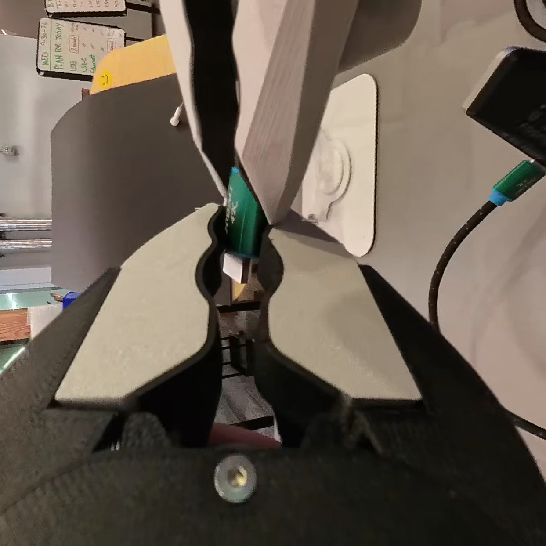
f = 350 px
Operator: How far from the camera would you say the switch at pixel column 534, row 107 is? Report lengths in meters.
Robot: approximately 0.209 m
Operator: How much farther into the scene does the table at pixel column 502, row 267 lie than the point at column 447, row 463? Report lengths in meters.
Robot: approximately 0.251 m
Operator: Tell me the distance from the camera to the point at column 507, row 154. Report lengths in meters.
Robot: approximately 0.293 m
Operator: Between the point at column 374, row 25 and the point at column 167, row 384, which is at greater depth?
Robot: the point at column 374, row 25
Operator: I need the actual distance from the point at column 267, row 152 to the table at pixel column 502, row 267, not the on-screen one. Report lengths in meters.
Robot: approximately 0.293 m
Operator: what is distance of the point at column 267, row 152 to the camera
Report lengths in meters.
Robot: approximately 0.087 m
